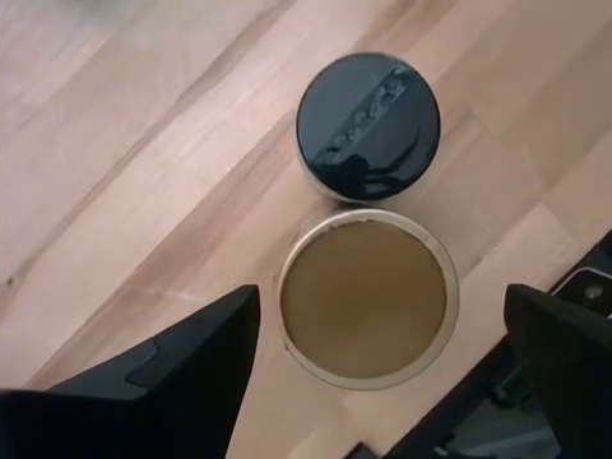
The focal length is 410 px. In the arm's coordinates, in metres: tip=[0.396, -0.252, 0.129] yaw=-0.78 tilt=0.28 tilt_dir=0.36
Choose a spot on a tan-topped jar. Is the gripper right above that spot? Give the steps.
Tan-topped jar: pixel (369, 297)
Where the gripper would land: (363, 285)
Error right in the image: about 0.001 m
Error up in the image: about -0.004 m
Image right, in the arm's axes = (cos(yaw), sin(yaw)) = (cos(-0.78), sin(-0.78)) = (0.711, -0.703)
Image up, in the arm's axes = (-sin(yaw), cos(yaw)) = (0.703, 0.711)
Move = error right * image right + error up * image up = 0.001 * (0.711, -0.703) + (-0.004) * (0.703, 0.711) = (-0.002, -0.004) m
Goal = tip + move = (0.396, -0.252) + (-0.002, -0.004) = (0.394, -0.256) m
Length of the move = sqrt((-0.002)^2 + (-0.004)^2) = 0.004 m
Lined up (within 0.02 m)? 0.004 < 0.02, so yes
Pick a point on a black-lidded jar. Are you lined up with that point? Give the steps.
Black-lidded jar: pixel (367, 125)
Where the gripper would land: (363, 285)
Error right in the image: about 0.000 m
Error up in the image: about 0.049 m
Image right, in the arm's axes = (cos(yaw), sin(yaw)) = (cos(-0.78), sin(-0.78)) = (0.711, -0.703)
Image up, in the arm's axes = (-sin(yaw), cos(yaw)) = (0.703, 0.711)
Move = error right * image right + error up * image up = 0.000 * (0.711, -0.703) + 0.049 * (0.703, 0.711) = (0.034, 0.035) m
Goal = tip + move = (0.396, -0.252) + (0.034, 0.035) = (0.430, -0.217) m
Length of the move = sqrt(0.034^2 + 0.035^2) = 0.049 m
Lined up (within 0.02 m)? 0.049 >= 0.02, so no
